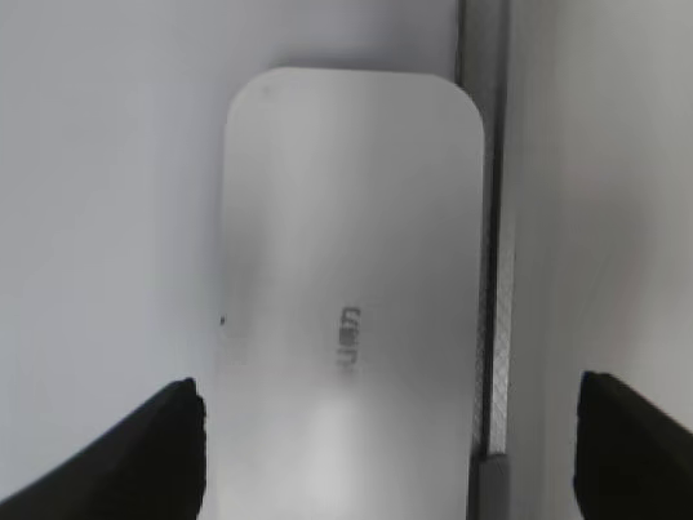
> How far must the jaws travel forward to reach the level of the eraser near (347, 336) (m)?
Approximately 0.034m.
> hand lined up w/ the eraser near (347, 336) to within 0.02m? (Y/N)
Y.
